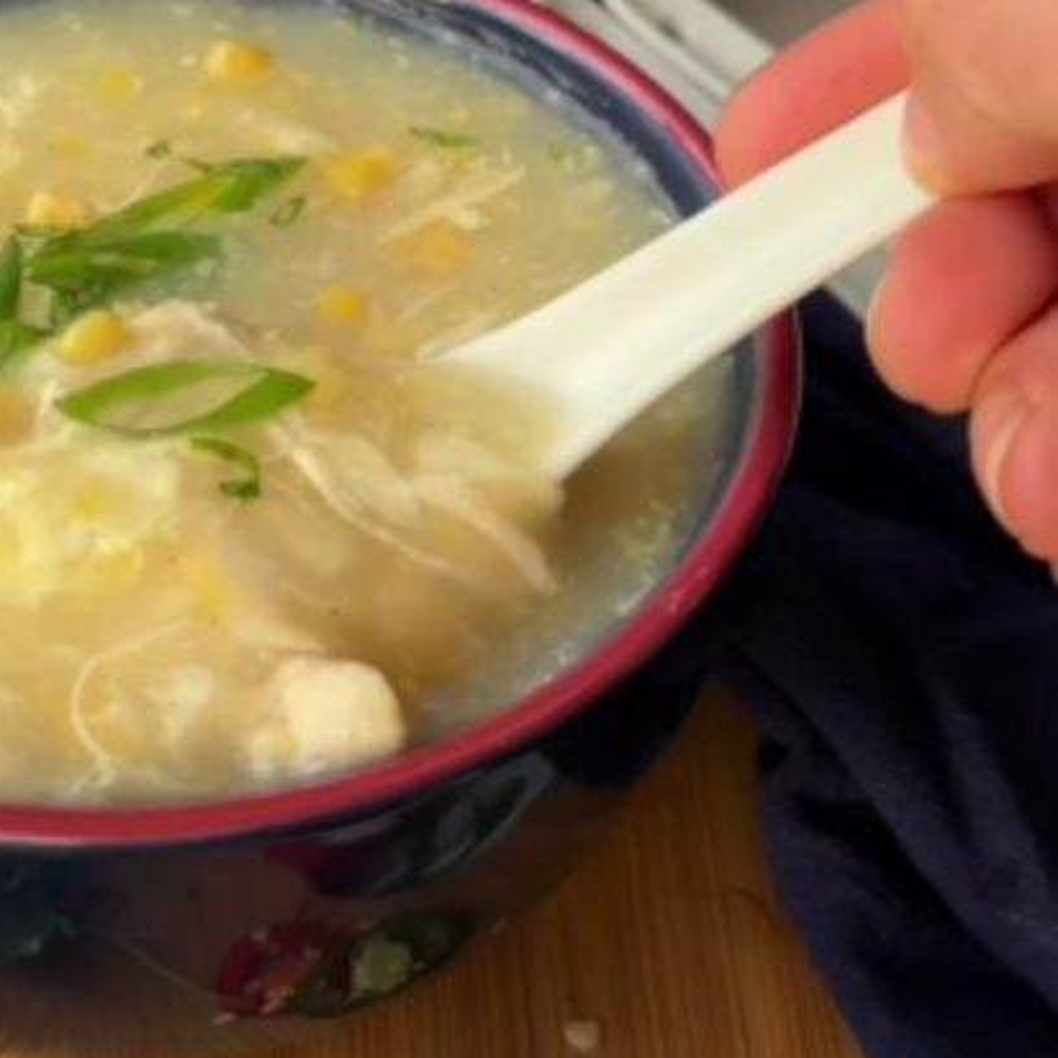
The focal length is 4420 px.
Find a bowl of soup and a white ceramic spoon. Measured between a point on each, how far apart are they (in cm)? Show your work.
Bowl of soup: pixel (96, 466), depth ≈ 47.0 cm
White ceramic spoon: pixel (692, 294), depth ≈ 48.8 cm
Difference in the image plane ≈ 6.8 cm
Depth difference = 48.8 - 47.0 = 1.8 cm
Total distance = sqrt(difference in the image plane^2 + depth difference^2) = sqrt(6.8^2 + 1.8^2) = 7.0 cm
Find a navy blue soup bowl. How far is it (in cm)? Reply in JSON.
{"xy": [139, 866], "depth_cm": 44.0}
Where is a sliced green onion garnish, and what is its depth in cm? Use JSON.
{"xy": [42, 288], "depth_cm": 50.4}
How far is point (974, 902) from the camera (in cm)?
50.6
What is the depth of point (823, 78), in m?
0.54
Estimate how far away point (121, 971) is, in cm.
45.9
